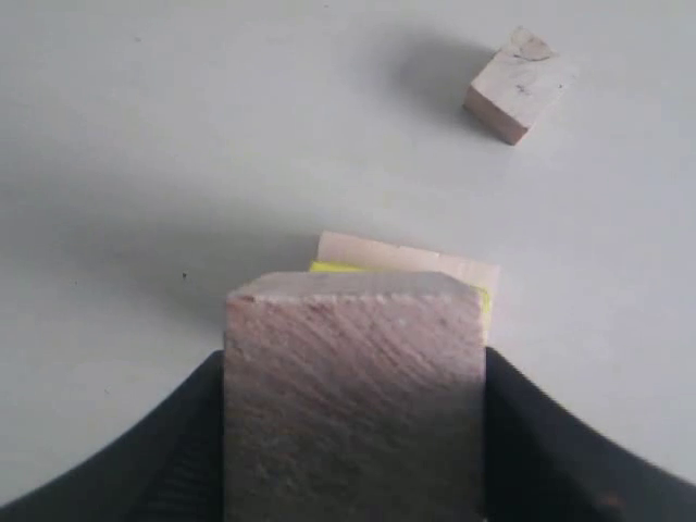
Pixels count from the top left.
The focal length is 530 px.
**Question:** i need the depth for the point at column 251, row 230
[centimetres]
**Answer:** Approx. 32.9cm

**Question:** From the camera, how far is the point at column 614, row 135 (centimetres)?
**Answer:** Approx. 30.7cm

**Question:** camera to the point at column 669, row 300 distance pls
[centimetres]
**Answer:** Approx. 29.8cm

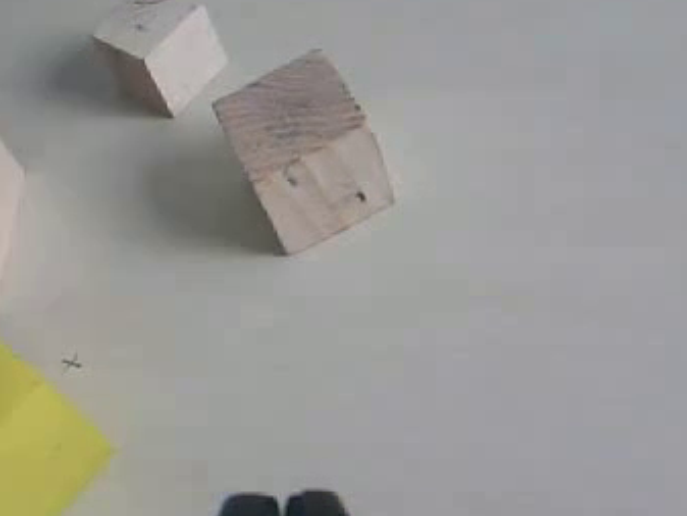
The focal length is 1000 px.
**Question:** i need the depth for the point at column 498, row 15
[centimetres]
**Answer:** Approx. 45.9cm

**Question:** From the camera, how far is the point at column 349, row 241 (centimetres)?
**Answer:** Approx. 40.6cm

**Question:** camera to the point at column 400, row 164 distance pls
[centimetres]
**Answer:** Approx. 42.3cm

